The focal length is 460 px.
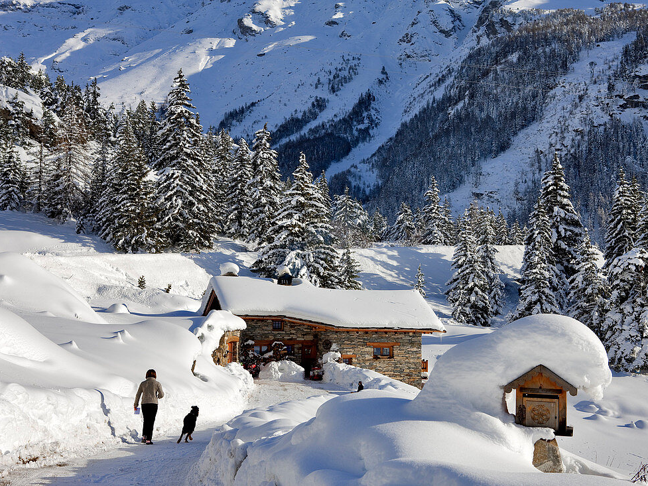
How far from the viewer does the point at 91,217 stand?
44047mm

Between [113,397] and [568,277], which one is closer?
[113,397]

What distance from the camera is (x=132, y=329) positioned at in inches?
597

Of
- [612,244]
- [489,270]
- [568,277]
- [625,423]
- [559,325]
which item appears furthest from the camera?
[489,270]

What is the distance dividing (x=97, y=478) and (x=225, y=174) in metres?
48.1

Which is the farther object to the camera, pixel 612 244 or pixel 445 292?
pixel 445 292

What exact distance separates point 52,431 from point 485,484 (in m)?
6.73

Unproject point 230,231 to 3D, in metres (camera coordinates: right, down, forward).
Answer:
(-9.65, -1.23, 47.80)

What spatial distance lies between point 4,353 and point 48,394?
171cm

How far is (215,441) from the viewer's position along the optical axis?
22.5 ft

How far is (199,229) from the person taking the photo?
41.0 m

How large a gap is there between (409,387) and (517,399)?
53.2ft

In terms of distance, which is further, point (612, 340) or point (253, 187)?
point (253, 187)

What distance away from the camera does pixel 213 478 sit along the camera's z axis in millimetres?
6550

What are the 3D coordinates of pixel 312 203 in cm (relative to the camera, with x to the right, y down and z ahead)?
(-95, -315, 3666)

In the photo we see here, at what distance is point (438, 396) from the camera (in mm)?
5727

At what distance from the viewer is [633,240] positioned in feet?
98.6

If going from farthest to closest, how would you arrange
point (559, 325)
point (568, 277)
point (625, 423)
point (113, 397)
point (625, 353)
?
point (568, 277) > point (625, 353) > point (625, 423) > point (113, 397) > point (559, 325)

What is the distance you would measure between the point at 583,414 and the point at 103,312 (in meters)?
23.3

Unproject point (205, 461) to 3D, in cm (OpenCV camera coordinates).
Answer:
(-177, 325, 689)

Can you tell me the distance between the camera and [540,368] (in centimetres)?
577

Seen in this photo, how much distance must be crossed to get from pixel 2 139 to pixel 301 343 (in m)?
48.4

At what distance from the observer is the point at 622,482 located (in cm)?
396
